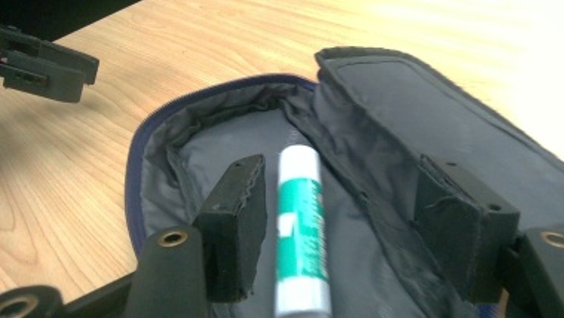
* **greater camera distance (the glue stick at <302, 289>, the green-and-white label at <300, 211>):** The green-and-white label
* **the green-and-white label at <300, 211> physical width:** 0.02 meters
